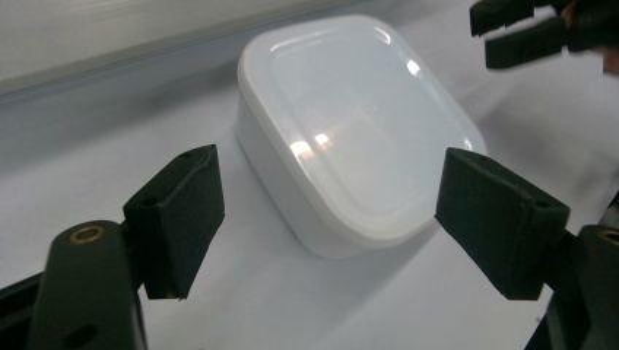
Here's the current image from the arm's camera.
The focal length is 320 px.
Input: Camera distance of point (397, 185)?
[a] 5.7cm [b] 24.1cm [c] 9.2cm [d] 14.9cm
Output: [d] 14.9cm
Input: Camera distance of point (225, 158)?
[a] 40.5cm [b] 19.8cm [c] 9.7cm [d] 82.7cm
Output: [b] 19.8cm
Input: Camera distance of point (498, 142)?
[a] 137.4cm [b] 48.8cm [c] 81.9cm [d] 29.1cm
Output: [d] 29.1cm
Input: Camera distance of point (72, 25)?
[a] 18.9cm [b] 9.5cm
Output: [a] 18.9cm
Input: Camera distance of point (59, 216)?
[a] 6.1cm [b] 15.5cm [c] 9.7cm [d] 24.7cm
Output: [b] 15.5cm
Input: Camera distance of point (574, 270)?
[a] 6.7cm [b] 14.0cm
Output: [a] 6.7cm
